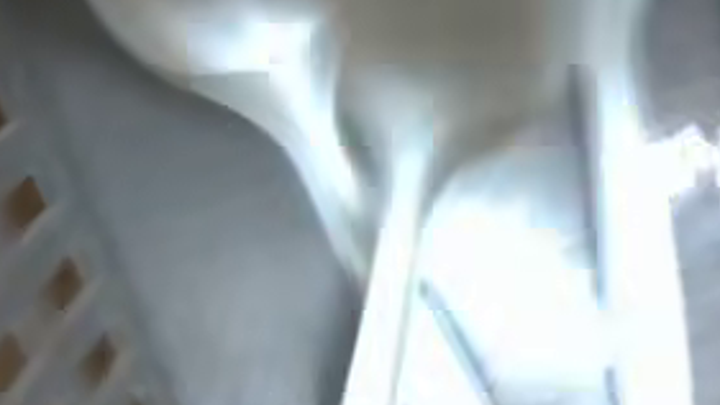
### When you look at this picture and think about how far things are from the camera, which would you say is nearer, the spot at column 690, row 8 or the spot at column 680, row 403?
spot at column 690, row 8

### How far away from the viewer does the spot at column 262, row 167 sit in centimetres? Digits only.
13.4

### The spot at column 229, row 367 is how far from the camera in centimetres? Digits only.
15.0

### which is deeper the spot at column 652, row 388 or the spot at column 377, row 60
spot at column 652, row 388

